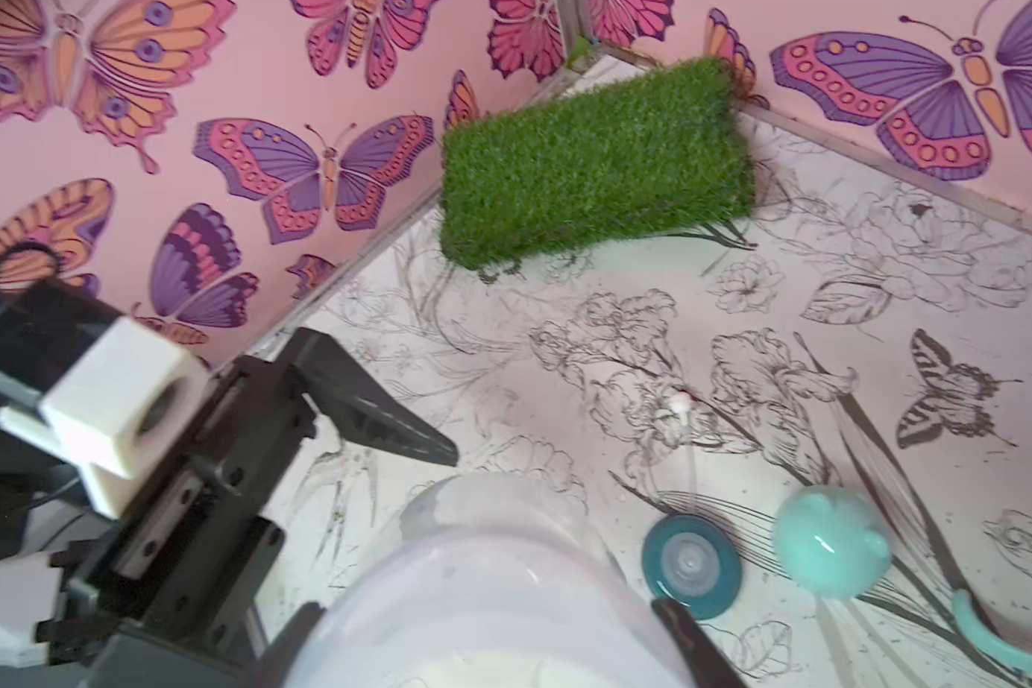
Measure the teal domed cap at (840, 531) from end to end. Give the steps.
True span ≈ 6.9 cm
Opposite edges: (793, 579), (871, 501)
Span in pixels = √((871 − 793)² + (579 − 501)²) = 110 px
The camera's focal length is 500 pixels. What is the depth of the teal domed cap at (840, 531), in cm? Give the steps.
Distance from the camera = focal length × true span ÷ span in pixels = 500 × 6.9 ÷ 110 = 31.4 cm
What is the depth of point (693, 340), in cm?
46.1
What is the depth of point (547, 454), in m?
0.459
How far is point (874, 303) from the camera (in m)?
0.424
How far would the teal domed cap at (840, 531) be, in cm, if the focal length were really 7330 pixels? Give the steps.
Distance from the camera = focal length × true span ÷ span in pixels = 7330 × 6.9 ÷ 110 = 459.8 cm
